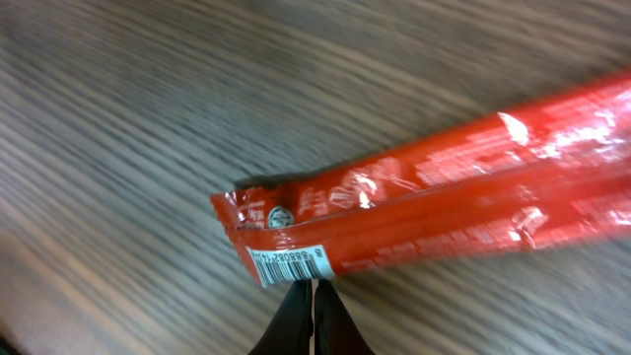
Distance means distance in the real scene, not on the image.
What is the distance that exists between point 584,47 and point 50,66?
0.181 m

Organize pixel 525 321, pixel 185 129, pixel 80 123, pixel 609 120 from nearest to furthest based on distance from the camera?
1. pixel 609 120
2. pixel 525 321
3. pixel 185 129
4. pixel 80 123

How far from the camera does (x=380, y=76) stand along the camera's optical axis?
81 mm

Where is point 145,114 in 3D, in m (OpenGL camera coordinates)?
(-0.062, 0.023, -0.118)

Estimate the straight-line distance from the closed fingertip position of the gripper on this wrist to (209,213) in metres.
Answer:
0.049

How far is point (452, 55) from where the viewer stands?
73mm

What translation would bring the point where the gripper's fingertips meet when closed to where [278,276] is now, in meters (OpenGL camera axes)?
(-0.010, 0.004, -0.003)

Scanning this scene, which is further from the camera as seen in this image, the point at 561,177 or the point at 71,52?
the point at 71,52

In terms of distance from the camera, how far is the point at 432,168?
0.075m

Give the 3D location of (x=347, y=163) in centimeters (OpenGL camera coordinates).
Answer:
(1.0, 0.4, -9.0)

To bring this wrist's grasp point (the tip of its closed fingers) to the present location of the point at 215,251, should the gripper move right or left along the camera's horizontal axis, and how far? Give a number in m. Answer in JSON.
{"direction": "left", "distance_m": 0.037}

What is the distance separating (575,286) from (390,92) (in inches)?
2.52

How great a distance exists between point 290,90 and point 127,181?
0.086m

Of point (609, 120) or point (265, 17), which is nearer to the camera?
point (609, 120)

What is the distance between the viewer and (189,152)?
0.375 feet

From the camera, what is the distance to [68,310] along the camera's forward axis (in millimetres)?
186

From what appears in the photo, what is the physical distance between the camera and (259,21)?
90 mm

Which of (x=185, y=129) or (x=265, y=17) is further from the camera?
(x=185, y=129)

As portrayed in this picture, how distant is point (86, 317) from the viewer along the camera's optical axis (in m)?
0.179

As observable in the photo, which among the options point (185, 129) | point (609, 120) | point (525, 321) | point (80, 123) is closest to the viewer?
point (609, 120)

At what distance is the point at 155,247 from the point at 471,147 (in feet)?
0.419

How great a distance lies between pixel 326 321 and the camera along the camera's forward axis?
0.218ft

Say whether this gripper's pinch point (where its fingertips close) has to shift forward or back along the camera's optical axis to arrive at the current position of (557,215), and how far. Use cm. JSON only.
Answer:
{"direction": "back", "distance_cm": 2.8}

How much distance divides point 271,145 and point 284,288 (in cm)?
5.1

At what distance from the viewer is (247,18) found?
0.300 feet

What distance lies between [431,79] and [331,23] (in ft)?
0.096

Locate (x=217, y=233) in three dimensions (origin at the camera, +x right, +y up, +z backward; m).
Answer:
(-0.035, -0.021, -0.119)
